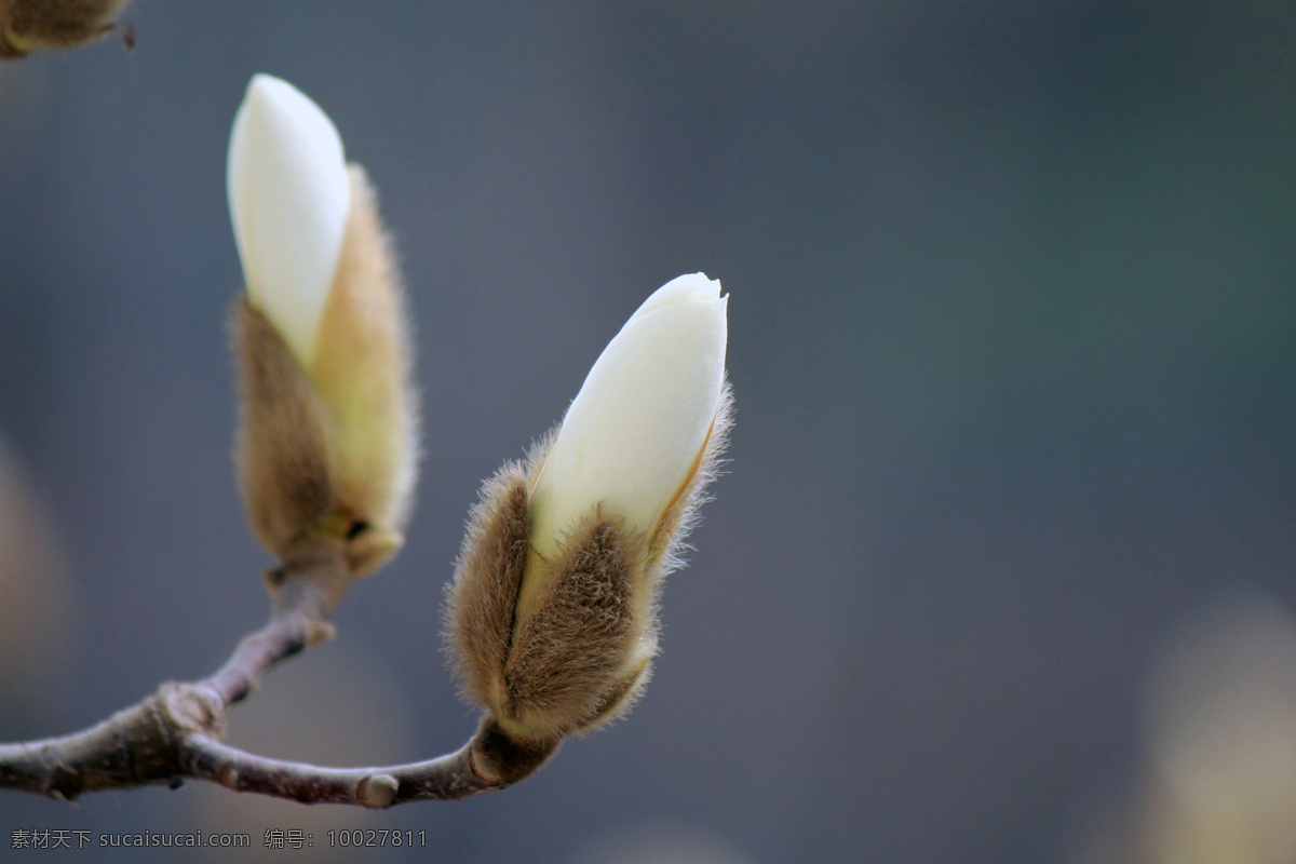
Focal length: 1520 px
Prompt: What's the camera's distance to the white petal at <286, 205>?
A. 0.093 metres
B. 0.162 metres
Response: B. 0.162 metres

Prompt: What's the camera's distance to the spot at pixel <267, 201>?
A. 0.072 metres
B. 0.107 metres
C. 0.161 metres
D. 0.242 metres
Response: C. 0.161 metres

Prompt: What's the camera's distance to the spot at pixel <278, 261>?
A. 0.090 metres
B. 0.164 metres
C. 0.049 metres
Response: B. 0.164 metres

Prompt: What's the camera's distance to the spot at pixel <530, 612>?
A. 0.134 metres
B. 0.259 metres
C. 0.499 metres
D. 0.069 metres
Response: A. 0.134 metres

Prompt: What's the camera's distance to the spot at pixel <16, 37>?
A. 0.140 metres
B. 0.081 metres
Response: A. 0.140 metres

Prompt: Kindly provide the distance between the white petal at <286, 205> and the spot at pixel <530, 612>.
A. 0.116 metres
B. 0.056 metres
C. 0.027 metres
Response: B. 0.056 metres

